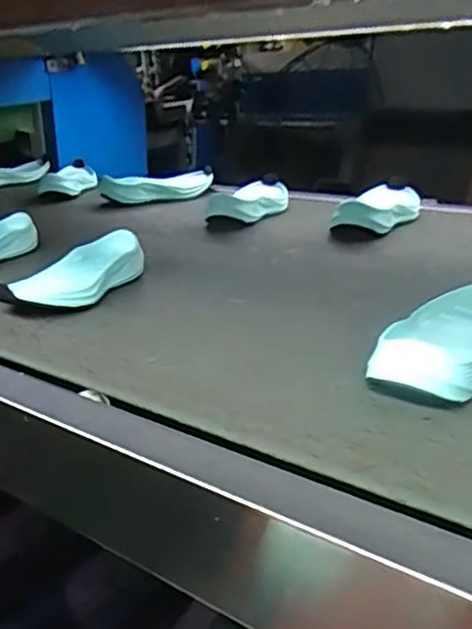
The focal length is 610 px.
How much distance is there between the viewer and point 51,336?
1.849ft

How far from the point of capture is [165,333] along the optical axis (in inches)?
22.03

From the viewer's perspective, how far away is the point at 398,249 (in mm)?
827

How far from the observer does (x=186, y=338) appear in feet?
1.807

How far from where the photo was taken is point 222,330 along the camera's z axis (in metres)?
0.566

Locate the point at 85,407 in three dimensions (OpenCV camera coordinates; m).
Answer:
(-0.107, 0.066, 0.419)

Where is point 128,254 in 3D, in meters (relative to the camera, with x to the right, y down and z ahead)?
(-0.121, -0.062, 0.693)

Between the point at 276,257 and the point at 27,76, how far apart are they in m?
0.800

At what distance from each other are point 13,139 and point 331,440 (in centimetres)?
126.6

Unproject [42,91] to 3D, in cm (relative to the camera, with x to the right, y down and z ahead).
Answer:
(-41.7, -45.2, 137.4)

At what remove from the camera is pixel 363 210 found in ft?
2.799

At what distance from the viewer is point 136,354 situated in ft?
1.703

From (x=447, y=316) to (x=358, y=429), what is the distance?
0.190 meters

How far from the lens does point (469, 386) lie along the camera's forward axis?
0.446 meters

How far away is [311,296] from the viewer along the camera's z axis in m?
0.647
